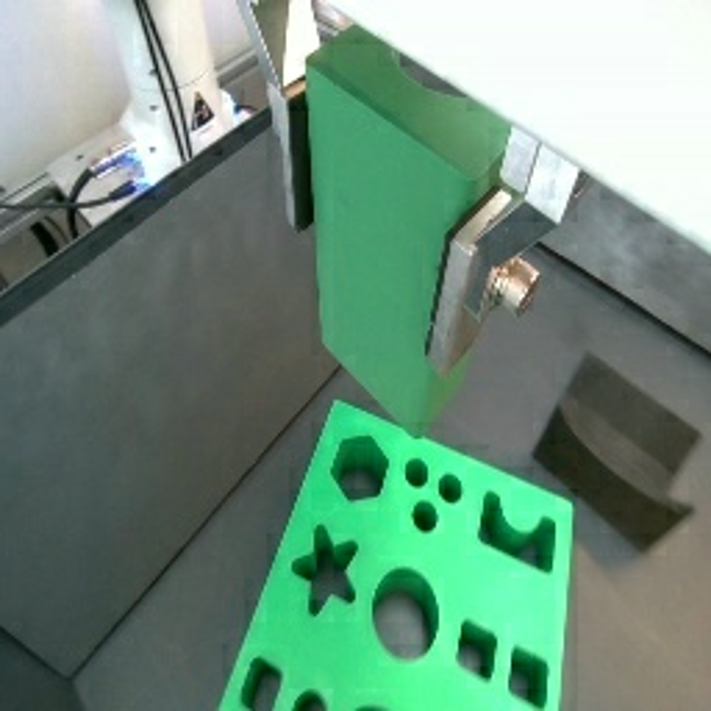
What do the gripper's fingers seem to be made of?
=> silver metal with dark pads
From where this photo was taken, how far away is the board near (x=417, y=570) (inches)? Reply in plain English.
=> The board near (x=417, y=570) is at a depth of 14.1 in.
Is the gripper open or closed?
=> The gripper is closed around a green block, with its fingers held apart by it.
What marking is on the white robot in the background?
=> a triangular warning label
